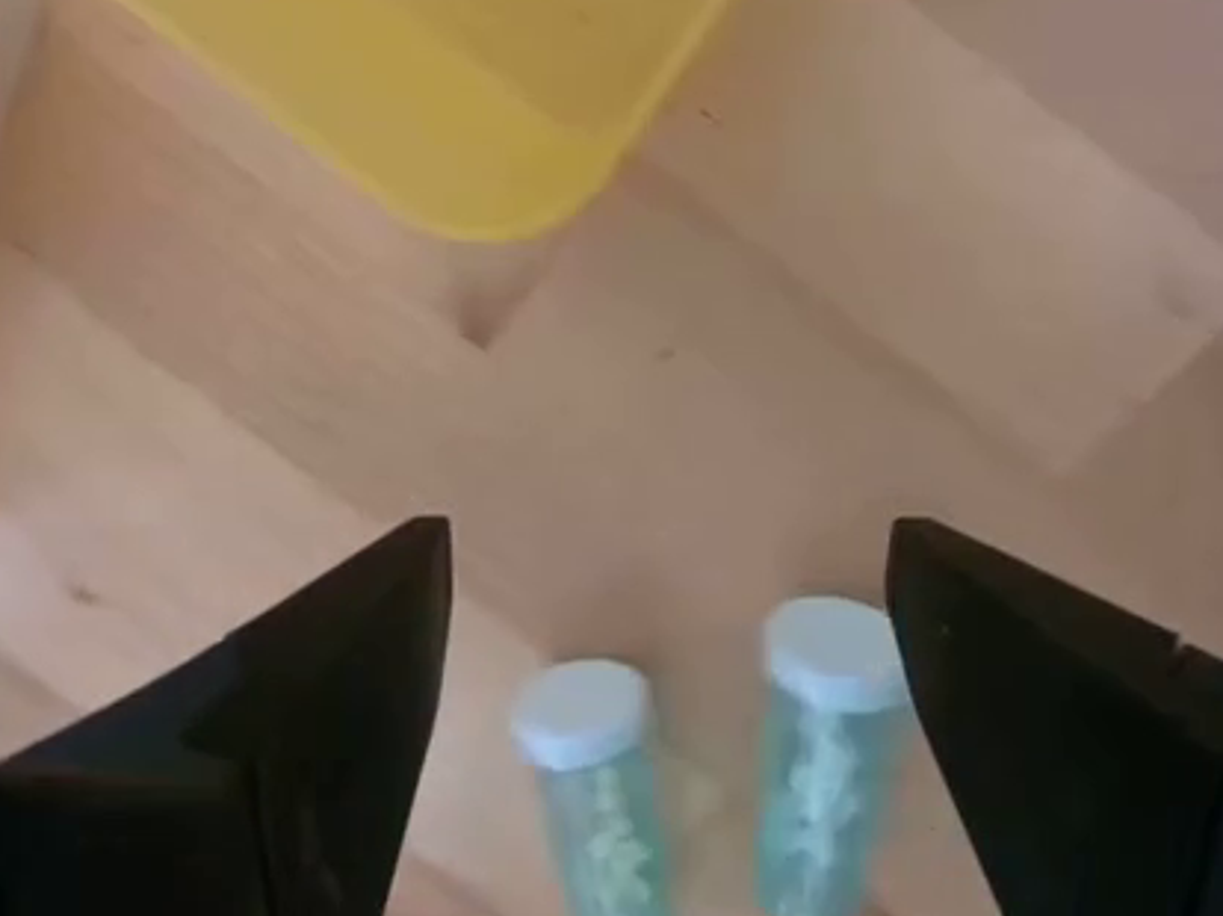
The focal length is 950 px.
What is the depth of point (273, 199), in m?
0.193
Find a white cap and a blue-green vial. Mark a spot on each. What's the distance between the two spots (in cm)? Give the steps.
White cap: pixel (583, 707), depth ≈ 18.7 cm
Blue-green vial: pixel (840, 722), depth ≈ 17.4 cm
Gap across the image ≈ 4.8 cm
Depth gap = 18.7 − 17.4 = 1.3 cm
Straight-line distance = √(gap across the image² + depth gap²) = √(4.8² + 1.3²) = 5.0 cm
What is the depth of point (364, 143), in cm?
18.4
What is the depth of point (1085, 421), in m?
0.170
